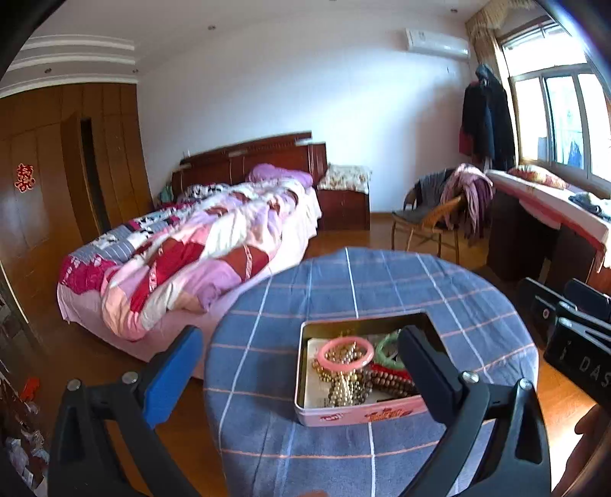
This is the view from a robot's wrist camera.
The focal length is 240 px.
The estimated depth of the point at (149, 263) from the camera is 0.87 m.
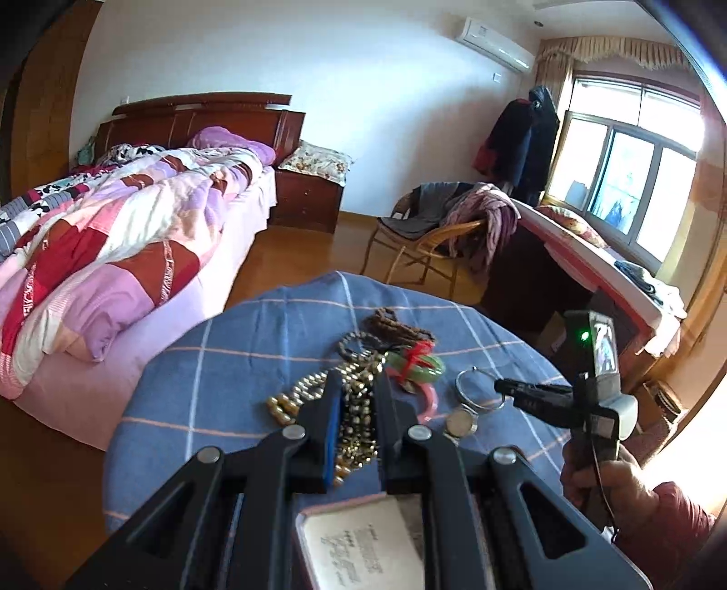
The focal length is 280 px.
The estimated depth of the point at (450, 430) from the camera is 0.25 m.
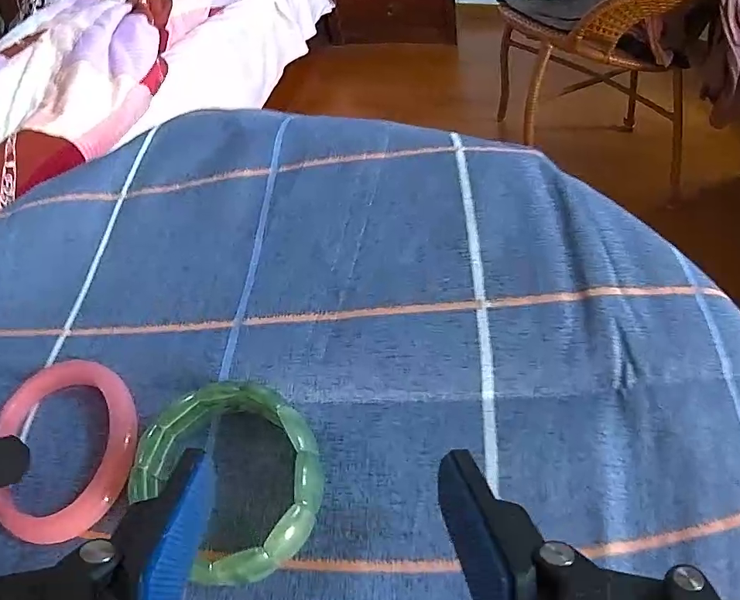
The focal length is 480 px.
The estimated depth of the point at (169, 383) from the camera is 0.16 m.
